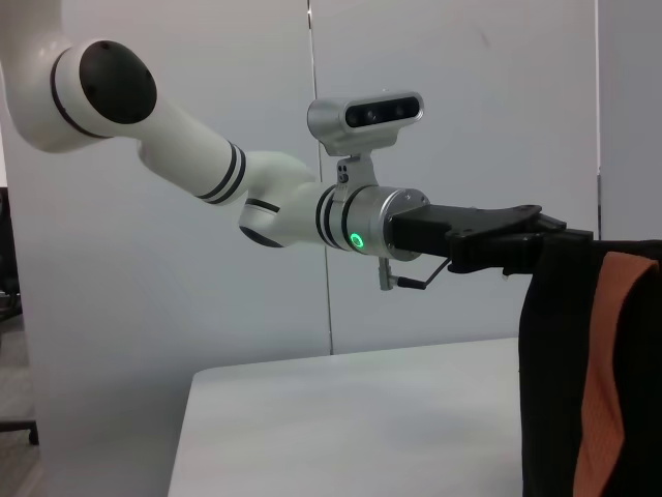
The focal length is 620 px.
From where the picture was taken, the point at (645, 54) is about 32.1 in away.
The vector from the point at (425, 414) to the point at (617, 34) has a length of 23.2 in.
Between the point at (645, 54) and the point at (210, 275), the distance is 25.2 in.
